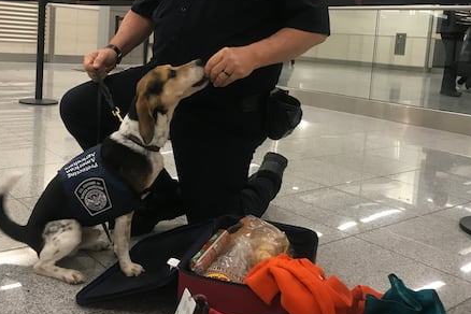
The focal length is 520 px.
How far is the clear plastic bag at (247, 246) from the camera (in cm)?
163.7
